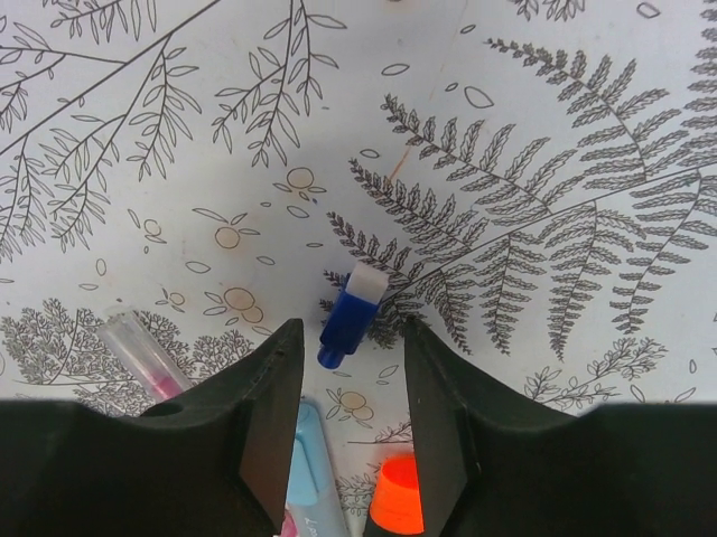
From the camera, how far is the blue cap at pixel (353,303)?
The depth is 142 mm.
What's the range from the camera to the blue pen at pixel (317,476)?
About 178 mm from the camera.
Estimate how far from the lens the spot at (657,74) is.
I'd say 104 mm.
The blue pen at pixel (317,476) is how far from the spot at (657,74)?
I'd say 174 mm.
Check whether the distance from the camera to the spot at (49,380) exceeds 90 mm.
Yes.
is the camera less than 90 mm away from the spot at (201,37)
No.
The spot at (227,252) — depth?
I'd estimate 147 mm.
